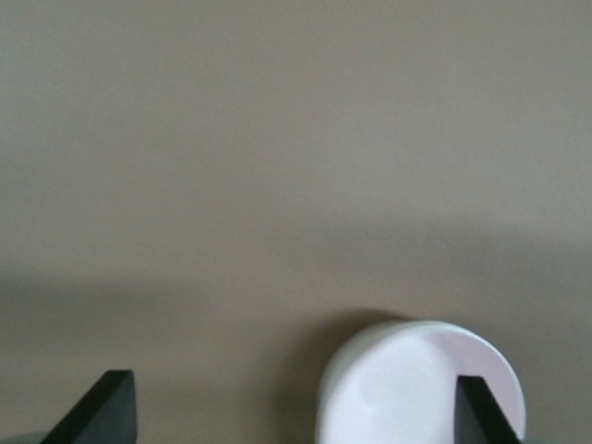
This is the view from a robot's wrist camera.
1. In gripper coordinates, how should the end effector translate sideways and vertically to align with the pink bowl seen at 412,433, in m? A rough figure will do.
Right by 0.06 m, down by 0.09 m.
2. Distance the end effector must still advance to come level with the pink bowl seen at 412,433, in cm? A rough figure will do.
15 cm.
